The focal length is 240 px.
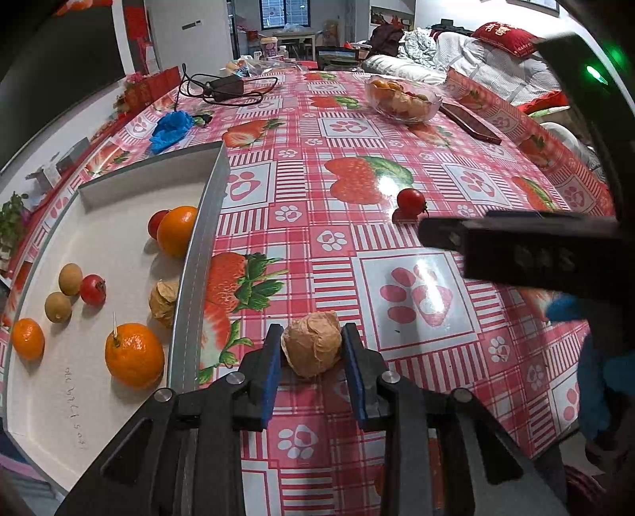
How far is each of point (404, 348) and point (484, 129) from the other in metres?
0.442

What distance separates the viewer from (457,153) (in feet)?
0.815

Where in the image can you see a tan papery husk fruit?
(312, 343)

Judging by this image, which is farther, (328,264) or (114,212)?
(114,212)

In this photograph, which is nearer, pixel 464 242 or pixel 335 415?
pixel 464 242

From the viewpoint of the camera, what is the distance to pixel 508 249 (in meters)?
0.061

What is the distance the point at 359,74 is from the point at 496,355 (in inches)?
27.87

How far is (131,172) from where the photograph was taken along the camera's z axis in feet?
0.624

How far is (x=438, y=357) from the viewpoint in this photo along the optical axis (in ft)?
0.382

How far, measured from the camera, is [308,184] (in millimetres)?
200

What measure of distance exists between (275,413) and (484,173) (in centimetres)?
32.3

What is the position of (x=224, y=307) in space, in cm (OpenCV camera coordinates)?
(-5.2, 2.2, 13.7)

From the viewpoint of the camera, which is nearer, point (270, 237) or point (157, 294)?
point (157, 294)

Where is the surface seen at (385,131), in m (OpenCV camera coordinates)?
(0.097, -0.182, 0.270)

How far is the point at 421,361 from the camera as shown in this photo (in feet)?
0.382

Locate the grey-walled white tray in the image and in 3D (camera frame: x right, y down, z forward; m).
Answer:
(206, 222), at (-0.069, -0.032, 0.148)

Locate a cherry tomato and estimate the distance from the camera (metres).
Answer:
(410, 200), 0.167 metres

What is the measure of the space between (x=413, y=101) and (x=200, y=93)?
0.523 metres

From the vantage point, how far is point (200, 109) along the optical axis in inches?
14.50

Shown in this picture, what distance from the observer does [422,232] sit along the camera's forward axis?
13.1cm
